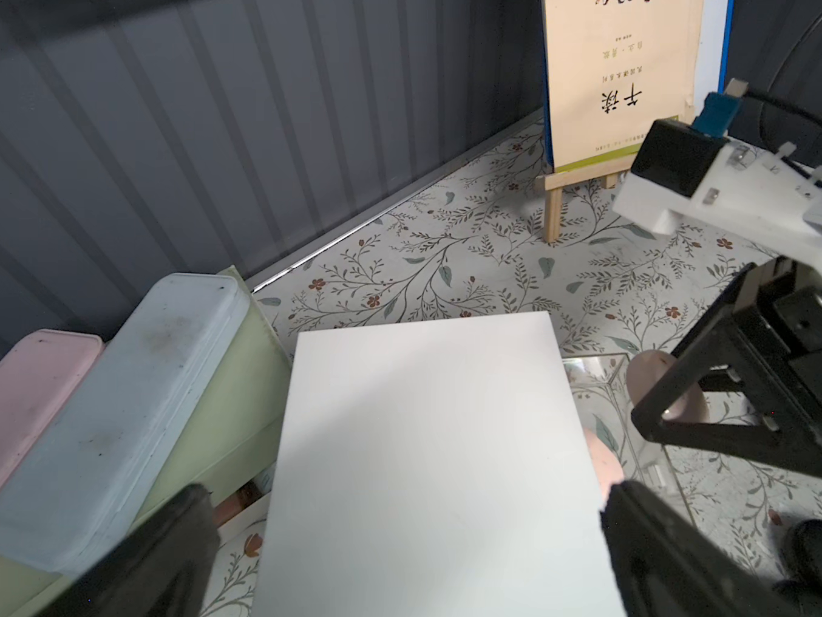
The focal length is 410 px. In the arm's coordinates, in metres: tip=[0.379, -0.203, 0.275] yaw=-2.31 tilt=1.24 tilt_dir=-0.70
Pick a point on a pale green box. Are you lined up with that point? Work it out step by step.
Pale green box: at (229, 412)
Spot straight below the gripper: (441, 590)
Gap right in the picture ≈ -0.150 m
Gap up in the picture ≈ 0.107 m
Picture right, in the arm's axes = (cos(yaw), sin(yaw)) = (cos(-2.31), sin(-2.31)) = (-0.674, -0.739)
Picture up, in the arm's axes = (-sin(yaw), cos(yaw)) = (0.739, -0.674)
Move = gap right * picture right + gap up * picture up = -0.150 * (-0.674, -0.739) + 0.107 * (0.739, -0.674) = (0.180, 0.039) m
Target = tip + move = (0.379, -0.203) + (0.180, 0.039) = (0.559, -0.164) m
Distance to move = sqrt(0.180^2 + 0.039^2) = 0.184 m
Lined up (within 0.02 m)? 0.184 >= 0.02, so no
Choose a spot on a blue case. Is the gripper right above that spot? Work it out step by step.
Blue case: at (126, 412)
Spot straight below the gripper: (441, 590)
Gap right in the picture ≈ -0.206 m
Gap up in the picture ≈ 0.097 m
Picture right, in the arm's axes = (cos(yaw), sin(yaw)) = (cos(-2.31), sin(-2.31)) = (-0.674, -0.739)
Picture up, in the arm's axes = (-sin(yaw), cos(yaw)) = (0.739, -0.674)
Move = gap right * picture right + gap up * picture up = -0.206 * (-0.674, -0.739) + 0.097 * (0.739, -0.674) = (0.211, 0.087) m
Target = tip + move = (0.379, -0.203) + (0.211, 0.087) = (0.590, -0.116) m
Distance to move = sqrt(0.211^2 + 0.087^2) = 0.228 m
Lined up (within 0.02 m)? 0.228 >= 0.02, so no
